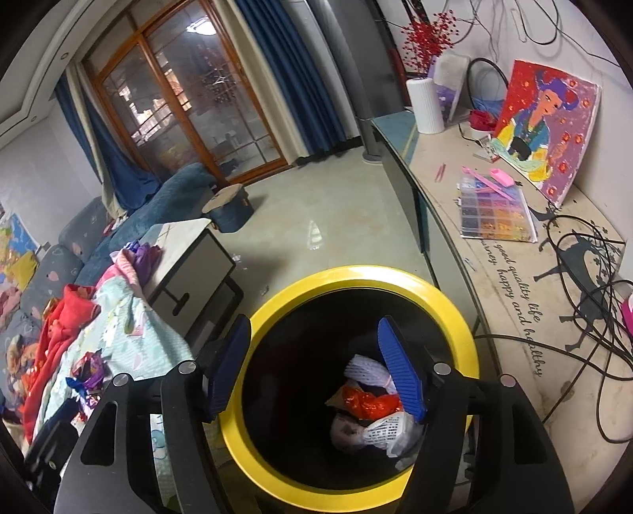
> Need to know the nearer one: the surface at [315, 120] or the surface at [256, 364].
The surface at [256, 364] is closer to the camera.
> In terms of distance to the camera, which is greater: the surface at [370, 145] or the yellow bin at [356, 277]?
The surface at [370, 145] is farther.
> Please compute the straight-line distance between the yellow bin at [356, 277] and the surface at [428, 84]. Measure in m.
Looks like 0.712m.
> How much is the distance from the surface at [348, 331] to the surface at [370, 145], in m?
Around 1.563m, point to point.
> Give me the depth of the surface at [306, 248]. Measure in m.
Estimated at 1.233m.
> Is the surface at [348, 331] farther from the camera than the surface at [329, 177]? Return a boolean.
false
